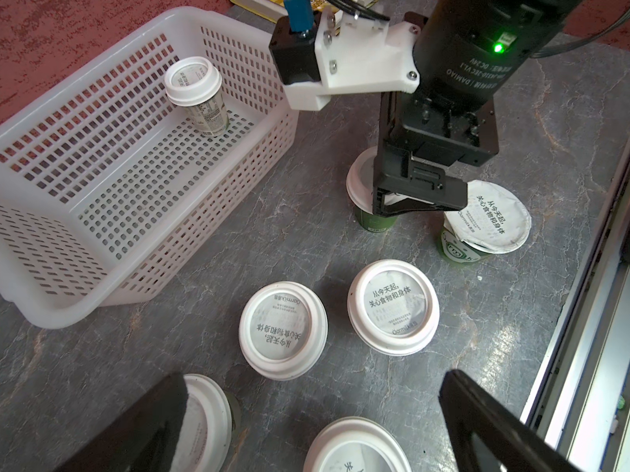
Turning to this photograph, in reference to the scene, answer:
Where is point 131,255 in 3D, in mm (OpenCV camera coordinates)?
(-148, 15, 213)

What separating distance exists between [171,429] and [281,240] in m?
0.246

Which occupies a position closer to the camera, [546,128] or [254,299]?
[254,299]

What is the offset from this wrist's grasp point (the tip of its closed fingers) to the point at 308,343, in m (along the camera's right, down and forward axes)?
(-0.005, 0.024, 0.101)

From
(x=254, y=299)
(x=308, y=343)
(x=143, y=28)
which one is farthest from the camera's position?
(x=143, y=28)

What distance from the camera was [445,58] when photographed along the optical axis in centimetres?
14.0

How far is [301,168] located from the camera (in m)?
0.370

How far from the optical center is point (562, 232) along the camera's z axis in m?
0.300

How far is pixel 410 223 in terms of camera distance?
1.052ft

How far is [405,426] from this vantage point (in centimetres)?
24.0

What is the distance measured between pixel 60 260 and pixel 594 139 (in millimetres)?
648

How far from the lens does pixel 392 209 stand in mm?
230

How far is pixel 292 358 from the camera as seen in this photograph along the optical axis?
196mm

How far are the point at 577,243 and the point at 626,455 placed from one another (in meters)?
0.181

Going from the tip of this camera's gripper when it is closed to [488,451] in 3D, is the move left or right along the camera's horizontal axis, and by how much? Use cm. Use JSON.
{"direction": "right", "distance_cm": 5.1}

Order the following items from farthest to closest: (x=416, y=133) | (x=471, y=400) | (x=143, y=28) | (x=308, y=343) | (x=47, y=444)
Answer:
(x=143, y=28)
(x=47, y=444)
(x=308, y=343)
(x=416, y=133)
(x=471, y=400)

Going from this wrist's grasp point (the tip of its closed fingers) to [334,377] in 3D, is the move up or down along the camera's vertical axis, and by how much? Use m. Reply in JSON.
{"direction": "down", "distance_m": 0.080}

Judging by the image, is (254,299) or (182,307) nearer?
(254,299)

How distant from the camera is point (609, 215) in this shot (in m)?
0.303

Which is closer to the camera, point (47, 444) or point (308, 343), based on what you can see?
point (308, 343)

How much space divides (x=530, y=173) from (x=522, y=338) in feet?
0.641

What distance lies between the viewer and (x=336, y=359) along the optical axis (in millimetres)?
267

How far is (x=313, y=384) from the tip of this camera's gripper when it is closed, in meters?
0.186

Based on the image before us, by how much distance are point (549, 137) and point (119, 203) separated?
0.589 meters

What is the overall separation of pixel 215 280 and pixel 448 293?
0.858ft

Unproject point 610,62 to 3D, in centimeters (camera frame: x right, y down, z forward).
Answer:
(44.6, -24.6, 39.9)

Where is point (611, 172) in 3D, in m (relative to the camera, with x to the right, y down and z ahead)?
(0.363, -0.073, 0.324)
